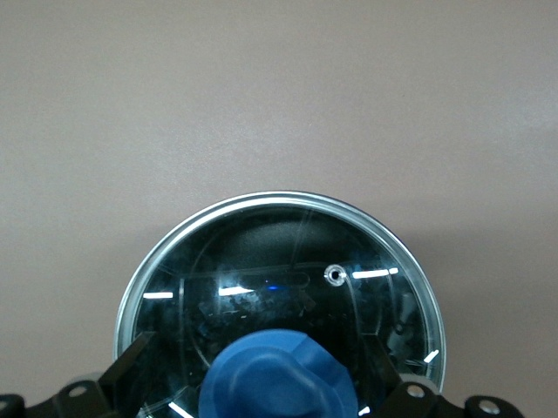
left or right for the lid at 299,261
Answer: Right
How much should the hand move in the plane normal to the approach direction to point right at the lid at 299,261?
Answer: 20 millimeters to the right / 35 millimeters up
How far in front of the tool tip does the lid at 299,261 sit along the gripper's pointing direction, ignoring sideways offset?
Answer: 17 millimeters
